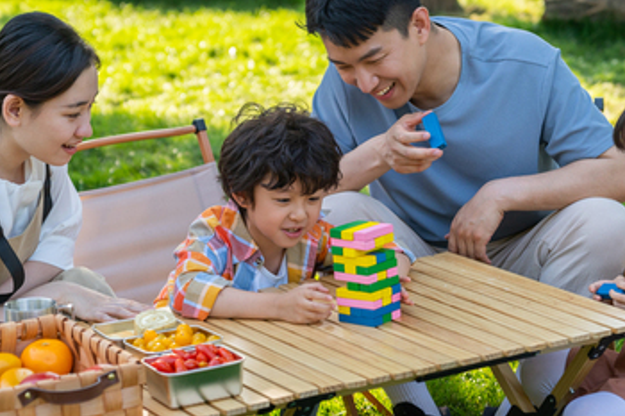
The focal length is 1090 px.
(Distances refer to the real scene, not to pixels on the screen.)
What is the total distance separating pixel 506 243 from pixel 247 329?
1271 millimetres

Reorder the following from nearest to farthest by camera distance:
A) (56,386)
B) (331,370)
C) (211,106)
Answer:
(56,386) → (331,370) → (211,106)

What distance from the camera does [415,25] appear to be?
3334 mm

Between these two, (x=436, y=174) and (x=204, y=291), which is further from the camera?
(x=436, y=174)

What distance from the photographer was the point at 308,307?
2720 millimetres

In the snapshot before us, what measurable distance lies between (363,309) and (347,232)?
0.20 metres

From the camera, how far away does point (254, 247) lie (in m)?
2.99

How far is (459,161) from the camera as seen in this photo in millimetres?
3607

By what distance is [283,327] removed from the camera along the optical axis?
8.90 ft

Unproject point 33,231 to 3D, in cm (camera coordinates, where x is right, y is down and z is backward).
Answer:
(-83, 7, -320)

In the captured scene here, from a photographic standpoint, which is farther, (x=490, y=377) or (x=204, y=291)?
(x=490, y=377)

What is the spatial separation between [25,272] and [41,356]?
3.56 ft

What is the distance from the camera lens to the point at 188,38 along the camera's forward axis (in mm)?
8964

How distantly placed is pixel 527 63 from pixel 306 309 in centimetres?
131

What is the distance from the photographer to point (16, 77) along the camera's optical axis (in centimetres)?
292

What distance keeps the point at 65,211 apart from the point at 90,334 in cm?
122

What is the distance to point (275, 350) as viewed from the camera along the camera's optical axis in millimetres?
2536

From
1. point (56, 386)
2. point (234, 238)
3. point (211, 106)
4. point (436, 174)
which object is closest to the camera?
point (56, 386)

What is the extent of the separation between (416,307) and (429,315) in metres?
0.06

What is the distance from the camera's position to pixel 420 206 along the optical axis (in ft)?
12.2

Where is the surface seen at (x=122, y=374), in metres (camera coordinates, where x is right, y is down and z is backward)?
(-0.37, 0.32, -2.08)

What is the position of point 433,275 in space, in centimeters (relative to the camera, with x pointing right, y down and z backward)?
(34, 19, -313)

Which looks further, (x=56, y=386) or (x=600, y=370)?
(x=600, y=370)
